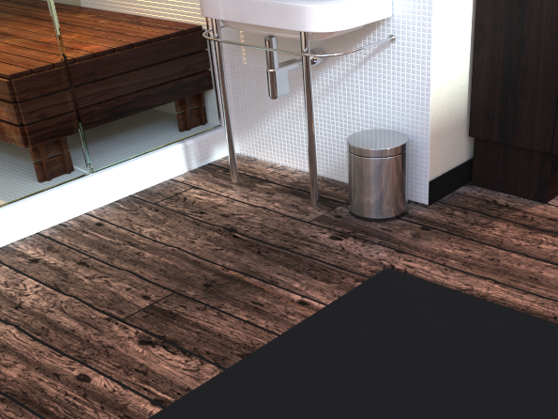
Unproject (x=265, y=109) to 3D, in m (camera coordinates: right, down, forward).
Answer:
(-0.05, -0.41, 3.50)

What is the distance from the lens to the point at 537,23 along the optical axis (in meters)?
2.80

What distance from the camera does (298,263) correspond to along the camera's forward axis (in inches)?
108

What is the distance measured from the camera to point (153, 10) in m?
3.27

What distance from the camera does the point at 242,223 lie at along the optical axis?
3.05 metres

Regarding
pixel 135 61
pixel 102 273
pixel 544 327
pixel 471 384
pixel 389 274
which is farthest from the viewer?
pixel 135 61

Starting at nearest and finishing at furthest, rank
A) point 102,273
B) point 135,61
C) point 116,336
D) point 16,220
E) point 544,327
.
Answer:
point 544,327 → point 116,336 → point 102,273 → point 16,220 → point 135,61

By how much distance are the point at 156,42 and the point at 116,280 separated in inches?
41.4

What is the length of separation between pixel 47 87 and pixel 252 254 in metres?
0.93

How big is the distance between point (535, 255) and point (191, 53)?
63.4 inches

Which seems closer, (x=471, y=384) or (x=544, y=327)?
(x=471, y=384)

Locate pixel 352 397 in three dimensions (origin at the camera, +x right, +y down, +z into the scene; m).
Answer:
(0.07, 0.18, 0.79)

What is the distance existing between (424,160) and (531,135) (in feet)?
1.27

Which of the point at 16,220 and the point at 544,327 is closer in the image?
the point at 544,327

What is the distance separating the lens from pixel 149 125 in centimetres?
338

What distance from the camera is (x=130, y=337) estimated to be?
2.39 metres

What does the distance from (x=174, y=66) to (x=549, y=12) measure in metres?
1.45

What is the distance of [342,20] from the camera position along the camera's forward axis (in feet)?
8.90

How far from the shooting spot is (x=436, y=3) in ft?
9.12

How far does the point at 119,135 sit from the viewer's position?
10.8ft

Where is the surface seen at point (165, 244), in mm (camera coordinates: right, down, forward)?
(-394, 125, 2930)

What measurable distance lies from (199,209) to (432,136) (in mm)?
913
